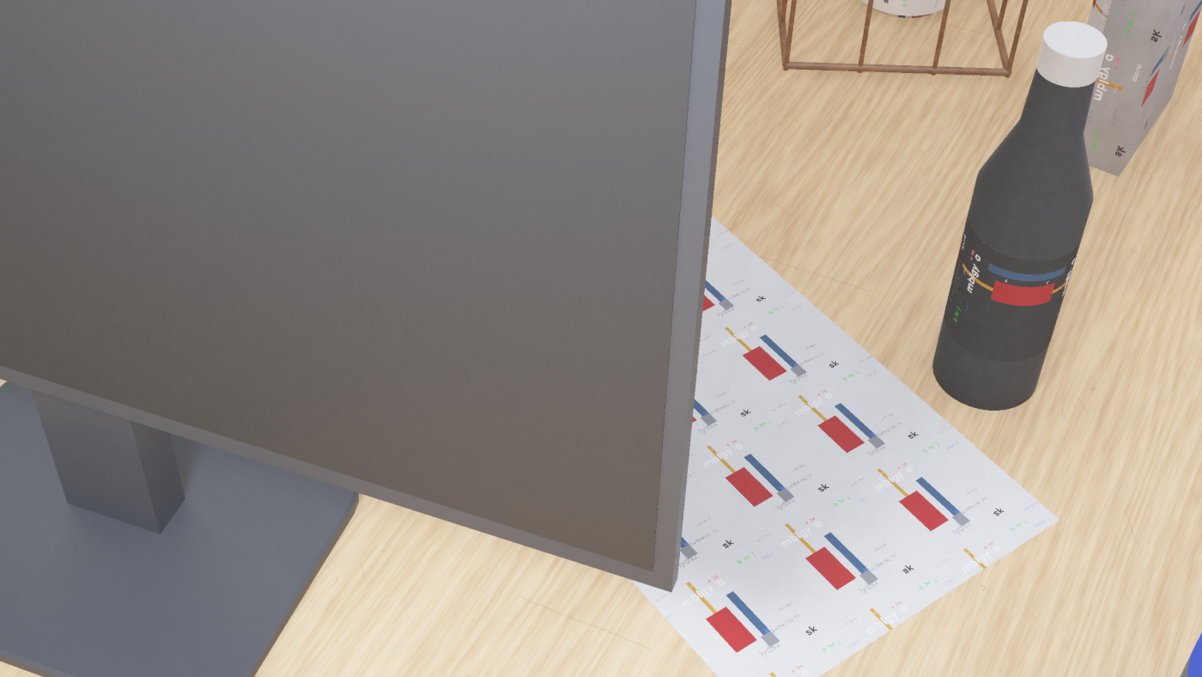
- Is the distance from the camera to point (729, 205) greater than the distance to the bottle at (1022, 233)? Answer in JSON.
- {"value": true}
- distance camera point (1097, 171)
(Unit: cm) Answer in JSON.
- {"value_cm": 109.3}
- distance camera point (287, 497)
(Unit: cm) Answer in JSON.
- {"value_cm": 87.4}
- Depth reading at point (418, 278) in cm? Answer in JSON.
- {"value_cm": 63.5}
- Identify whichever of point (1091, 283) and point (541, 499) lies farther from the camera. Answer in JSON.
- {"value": "point (1091, 283)"}
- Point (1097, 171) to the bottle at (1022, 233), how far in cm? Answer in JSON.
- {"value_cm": 27.4}
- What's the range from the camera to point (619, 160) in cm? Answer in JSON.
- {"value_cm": 55.8}
